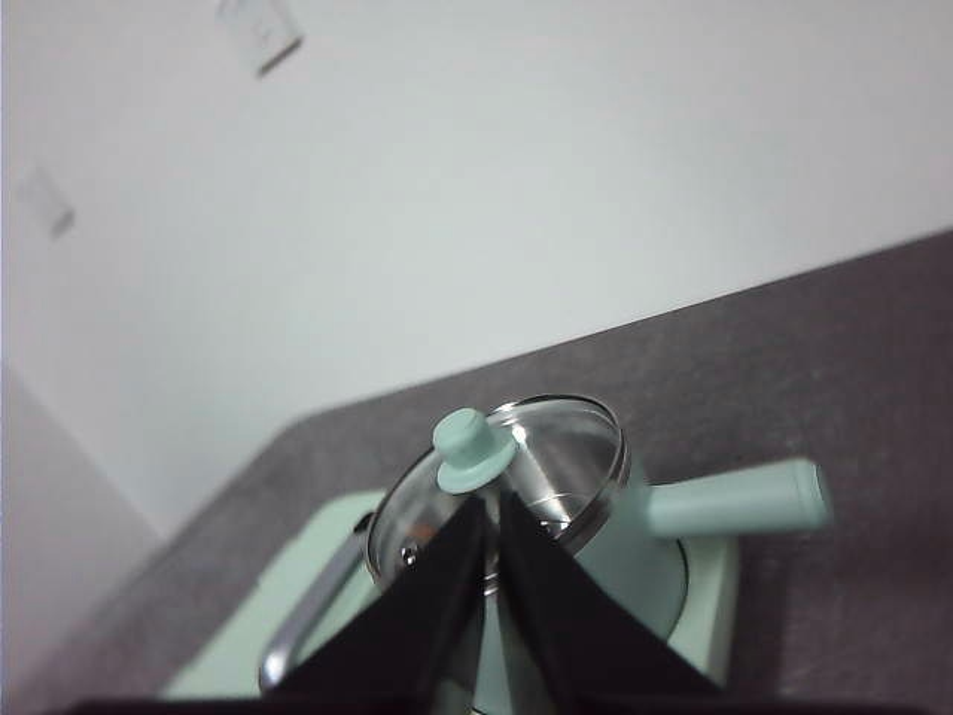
gripper-frame up/down to the small steamer near column 657, row 559: 144 mm down
lateral correction for the small steamer near column 657, row 559: right
the small steamer near column 657, row 559 forward distance from tips along the gripper's axis: 171 mm
